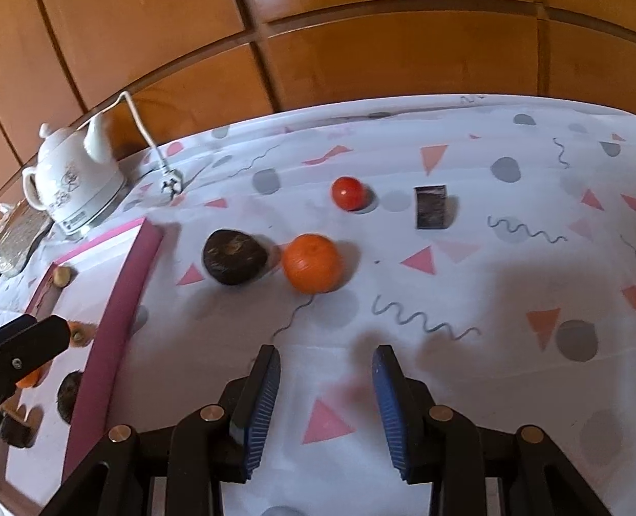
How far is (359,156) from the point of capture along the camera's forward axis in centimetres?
28.3

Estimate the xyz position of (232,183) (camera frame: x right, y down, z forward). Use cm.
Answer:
(-9.3, -8.1, 32.8)

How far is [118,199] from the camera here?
440 millimetres

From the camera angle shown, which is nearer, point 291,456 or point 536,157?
point 291,456

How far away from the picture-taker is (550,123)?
0.288m

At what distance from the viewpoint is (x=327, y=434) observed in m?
0.142

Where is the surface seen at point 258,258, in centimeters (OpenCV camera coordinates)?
(-4.3, 0.0, 23.0)

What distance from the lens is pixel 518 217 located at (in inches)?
8.53

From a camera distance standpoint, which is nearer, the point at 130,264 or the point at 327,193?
the point at 130,264

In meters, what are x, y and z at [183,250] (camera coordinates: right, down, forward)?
(-0.129, -0.008, 0.284)

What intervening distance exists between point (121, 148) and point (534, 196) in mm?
653

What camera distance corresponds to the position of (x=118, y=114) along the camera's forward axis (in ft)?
1.469

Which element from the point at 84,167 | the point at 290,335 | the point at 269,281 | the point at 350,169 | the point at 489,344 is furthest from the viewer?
the point at 84,167

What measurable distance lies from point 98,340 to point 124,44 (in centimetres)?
46.8

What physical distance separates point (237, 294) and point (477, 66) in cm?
40.1

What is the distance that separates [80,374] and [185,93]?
427mm

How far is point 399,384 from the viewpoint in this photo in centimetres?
9.2

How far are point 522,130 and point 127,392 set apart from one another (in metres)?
0.457

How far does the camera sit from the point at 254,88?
0.406m

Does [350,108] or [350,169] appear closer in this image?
[350,169]

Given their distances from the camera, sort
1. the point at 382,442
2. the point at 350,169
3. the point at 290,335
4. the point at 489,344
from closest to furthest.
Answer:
1. the point at 382,442
2. the point at 489,344
3. the point at 290,335
4. the point at 350,169

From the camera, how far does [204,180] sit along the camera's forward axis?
382 millimetres

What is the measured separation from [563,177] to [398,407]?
0.282 meters
